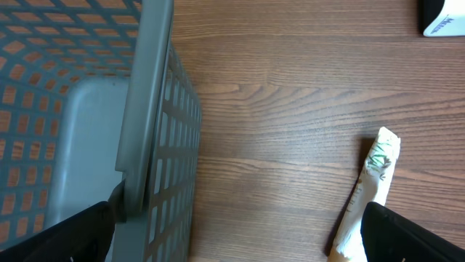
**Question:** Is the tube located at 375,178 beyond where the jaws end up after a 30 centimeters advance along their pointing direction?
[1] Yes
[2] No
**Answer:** 2

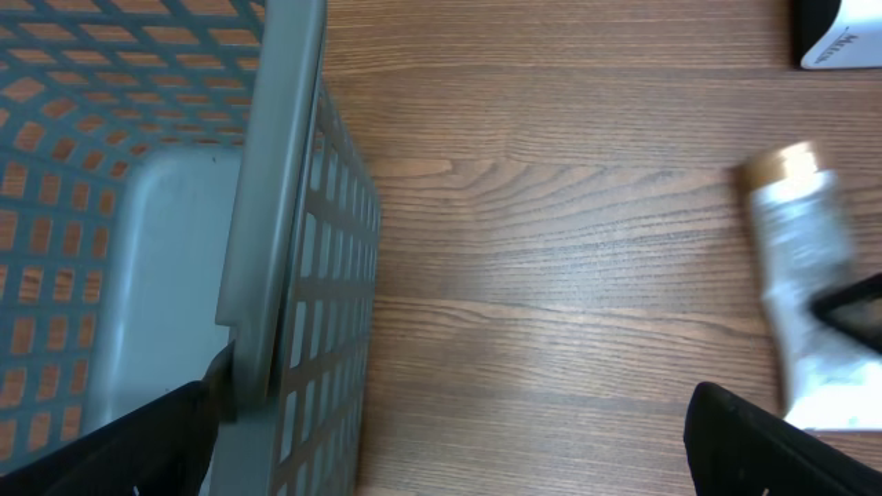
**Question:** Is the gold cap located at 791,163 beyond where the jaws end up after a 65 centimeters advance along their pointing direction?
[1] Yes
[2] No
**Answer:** 2

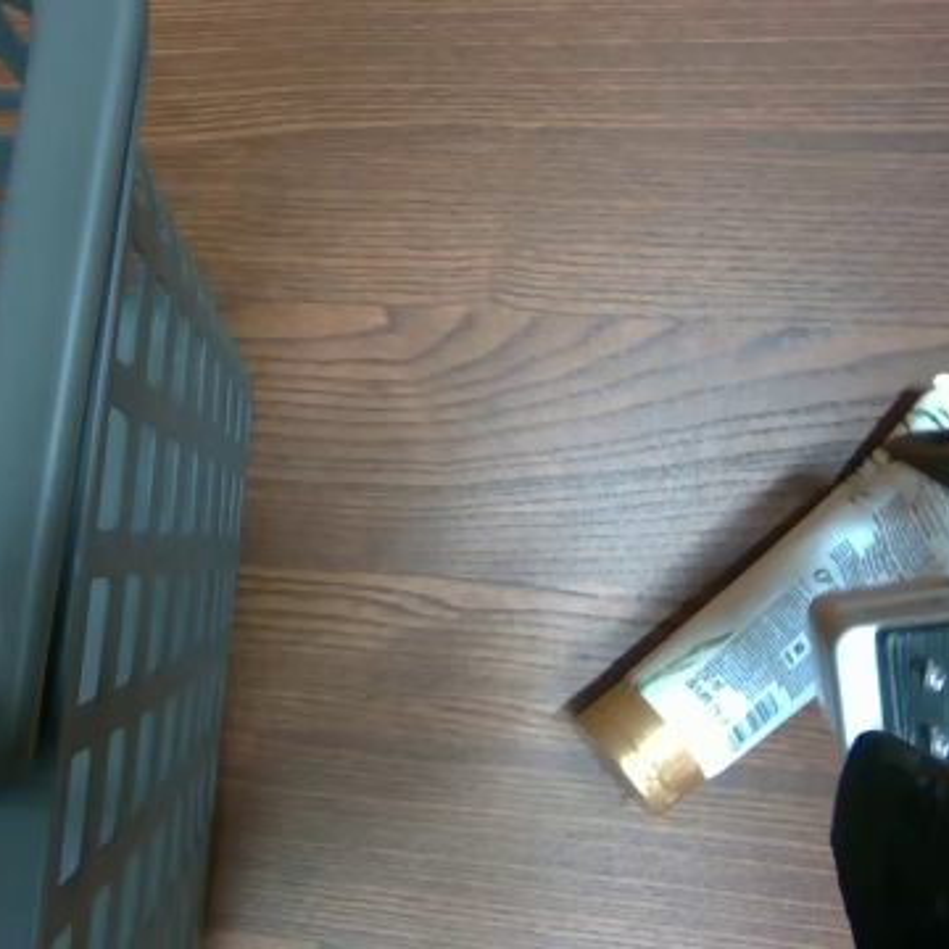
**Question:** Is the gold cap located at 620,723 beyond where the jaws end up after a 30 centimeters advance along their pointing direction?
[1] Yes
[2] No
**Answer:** 2

